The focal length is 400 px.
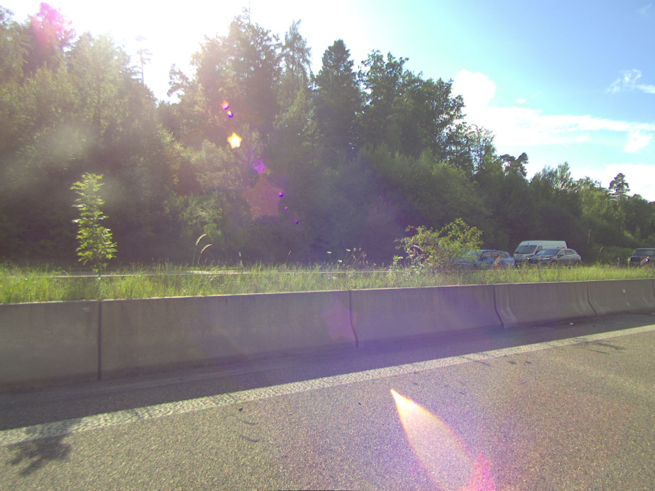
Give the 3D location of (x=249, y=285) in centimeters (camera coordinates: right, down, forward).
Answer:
(-118, 59, 607)

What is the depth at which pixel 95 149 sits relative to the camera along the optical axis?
23907mm

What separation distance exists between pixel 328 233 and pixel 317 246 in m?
1.60

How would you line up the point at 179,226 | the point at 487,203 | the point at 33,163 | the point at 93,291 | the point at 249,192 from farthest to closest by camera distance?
the point at 487,203 > the point at 249,192 > the point at 179,226 > the point at 33,163 > the point at 93,291

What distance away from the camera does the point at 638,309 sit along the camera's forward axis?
10851 millimetres

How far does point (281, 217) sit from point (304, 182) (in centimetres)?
353

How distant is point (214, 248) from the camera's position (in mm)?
27214

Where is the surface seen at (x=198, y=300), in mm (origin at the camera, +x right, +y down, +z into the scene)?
(-1673, 682, 5159)

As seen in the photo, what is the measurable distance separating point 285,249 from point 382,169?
39.5ft

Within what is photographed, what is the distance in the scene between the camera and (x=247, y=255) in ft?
92.1

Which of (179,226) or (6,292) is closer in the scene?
(6,292)

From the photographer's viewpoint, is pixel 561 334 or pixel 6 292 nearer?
pixel 6 292

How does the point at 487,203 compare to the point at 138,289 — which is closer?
the point at 138,289

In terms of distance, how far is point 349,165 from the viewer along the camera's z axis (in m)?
34.7

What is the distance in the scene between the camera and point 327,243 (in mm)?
31900

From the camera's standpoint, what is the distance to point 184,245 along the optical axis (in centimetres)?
2636

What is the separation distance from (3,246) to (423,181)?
29.7 metres

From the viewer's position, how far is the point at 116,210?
2200 centimetres

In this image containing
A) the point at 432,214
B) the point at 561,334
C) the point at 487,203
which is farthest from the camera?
the point at 487,203

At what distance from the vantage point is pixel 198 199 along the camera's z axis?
34177mm

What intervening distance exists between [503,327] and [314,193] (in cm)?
2538

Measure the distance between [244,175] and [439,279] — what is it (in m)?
23.4

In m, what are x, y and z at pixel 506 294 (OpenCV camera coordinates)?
(3.69, 0.98, 8.44)
